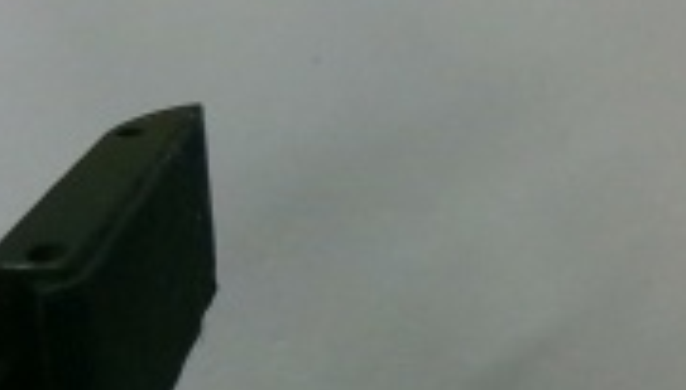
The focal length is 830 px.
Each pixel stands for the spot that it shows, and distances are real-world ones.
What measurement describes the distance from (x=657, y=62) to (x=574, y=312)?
0.219ft

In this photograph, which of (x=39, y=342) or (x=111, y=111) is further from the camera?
(x=111, y=111)

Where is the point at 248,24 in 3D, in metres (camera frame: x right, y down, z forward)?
(-0.024, -0.044, 0.208)

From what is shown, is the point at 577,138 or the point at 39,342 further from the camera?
the point at 577,138

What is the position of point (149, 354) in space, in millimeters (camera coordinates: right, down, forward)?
(-19, 15, 85)

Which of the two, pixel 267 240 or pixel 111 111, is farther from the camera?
pixel 111 111

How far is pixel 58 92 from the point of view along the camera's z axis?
20.3 cm

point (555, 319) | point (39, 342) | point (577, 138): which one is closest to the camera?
point (39, 342)

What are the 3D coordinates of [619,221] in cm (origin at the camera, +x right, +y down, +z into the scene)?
(5.6, 0.5, 16.4)

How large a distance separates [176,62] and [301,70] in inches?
1.24

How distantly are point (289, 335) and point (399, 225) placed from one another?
31 millimetres

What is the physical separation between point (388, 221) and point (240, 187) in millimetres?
34

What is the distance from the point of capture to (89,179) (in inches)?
3.35

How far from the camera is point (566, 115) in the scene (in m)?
0.180

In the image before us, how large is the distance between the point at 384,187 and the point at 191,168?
84mm

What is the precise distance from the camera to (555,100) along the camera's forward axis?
0.598ft

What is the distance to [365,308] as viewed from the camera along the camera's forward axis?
0.531 feet

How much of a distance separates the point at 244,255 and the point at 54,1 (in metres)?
0.099

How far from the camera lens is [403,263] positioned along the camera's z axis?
0.545ft

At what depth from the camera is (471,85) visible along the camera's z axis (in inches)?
7.39

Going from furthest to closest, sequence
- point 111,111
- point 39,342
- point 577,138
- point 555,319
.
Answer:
point 111,111 > point 577,138 > point 555,319 > point 39,342

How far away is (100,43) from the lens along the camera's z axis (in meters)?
0.211

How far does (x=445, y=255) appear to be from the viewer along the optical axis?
0.165 metres
